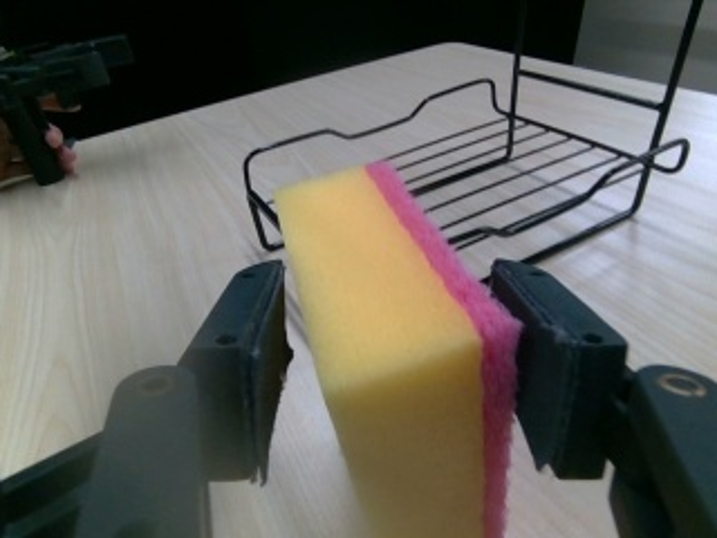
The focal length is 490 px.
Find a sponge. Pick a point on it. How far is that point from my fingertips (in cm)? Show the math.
Where the fingertips would meet: pixel (385, 296), depth: about 11.2 cm
Sponge: pixel (411, 330), depth: about 7.6 cm
Forward = object depth - fingertip depth = 7.6 - 11.2 = -3.6 cm
Right of the fingertips: about 0.1 cm
Down from the fingertips: about 0.3 cm
Straight-line distance = sqrt(forward^2 + right^2 + down^2) = sqrt((-3.6)^2 + 0.1^2 + 0.3^2) = 3.6 cm
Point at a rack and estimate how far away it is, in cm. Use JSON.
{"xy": [503, 173], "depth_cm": 34.0}
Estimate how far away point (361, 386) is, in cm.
7.3
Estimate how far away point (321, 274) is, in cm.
9.3
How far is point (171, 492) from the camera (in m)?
0.049
